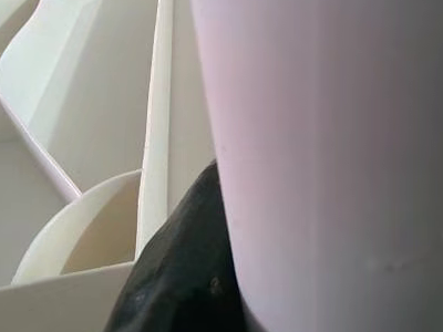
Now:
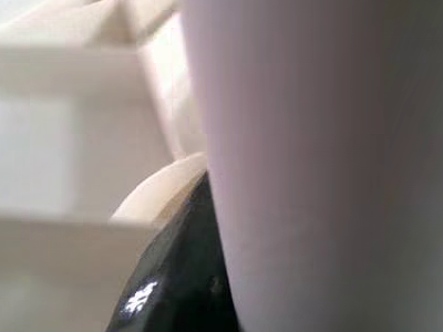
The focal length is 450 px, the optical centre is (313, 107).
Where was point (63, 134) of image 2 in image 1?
out of view
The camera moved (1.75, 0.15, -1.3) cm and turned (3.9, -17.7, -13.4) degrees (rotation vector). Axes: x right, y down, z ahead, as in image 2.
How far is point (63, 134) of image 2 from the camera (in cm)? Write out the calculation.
Match in image 1: out of view, so can't triangulate
Estimated depth ≈ 24.3 cm
